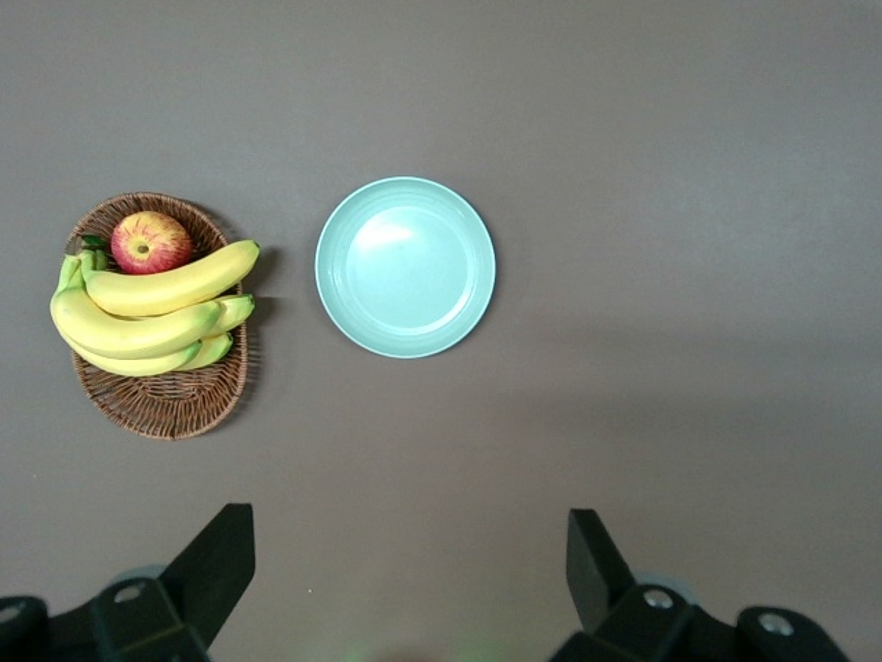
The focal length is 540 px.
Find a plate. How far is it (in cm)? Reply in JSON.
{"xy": [404, 268], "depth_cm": 60.5}
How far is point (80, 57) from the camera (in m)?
0.583
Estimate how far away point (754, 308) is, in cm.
60.8
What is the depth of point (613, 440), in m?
0.636
